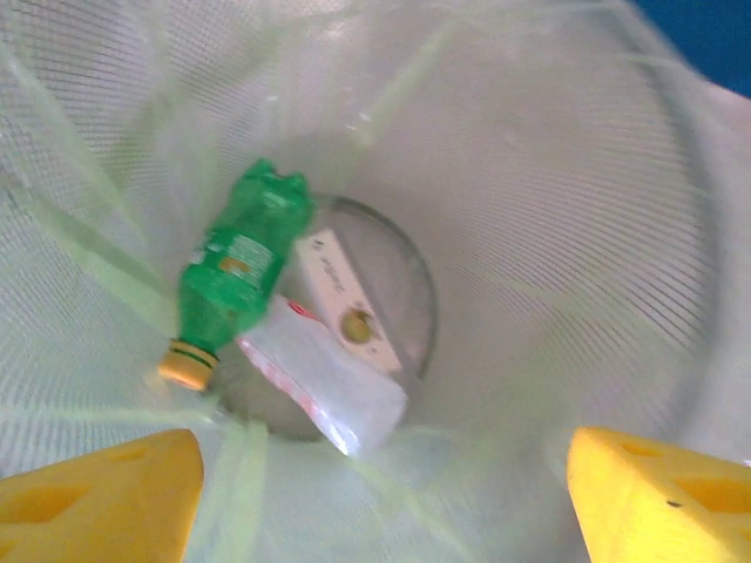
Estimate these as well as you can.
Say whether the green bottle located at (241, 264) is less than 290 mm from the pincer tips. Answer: yes
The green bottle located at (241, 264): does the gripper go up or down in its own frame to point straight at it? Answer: down
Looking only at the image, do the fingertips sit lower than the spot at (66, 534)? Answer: no
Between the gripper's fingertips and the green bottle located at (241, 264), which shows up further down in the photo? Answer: the gripper's fingertips
